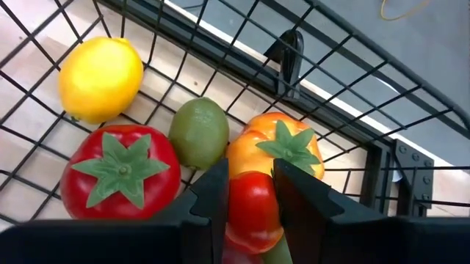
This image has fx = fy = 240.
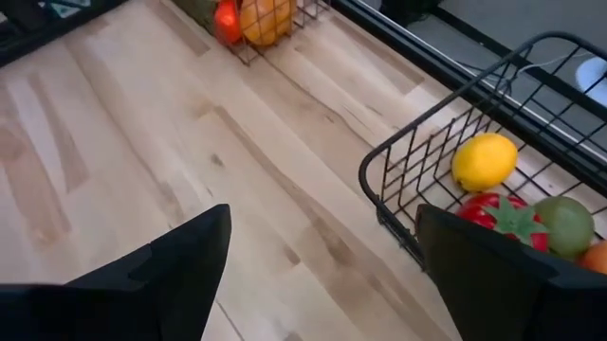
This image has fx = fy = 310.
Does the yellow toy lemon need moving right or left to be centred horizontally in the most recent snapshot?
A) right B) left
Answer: B
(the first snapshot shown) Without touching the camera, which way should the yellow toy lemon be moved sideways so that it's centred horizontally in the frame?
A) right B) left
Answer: A
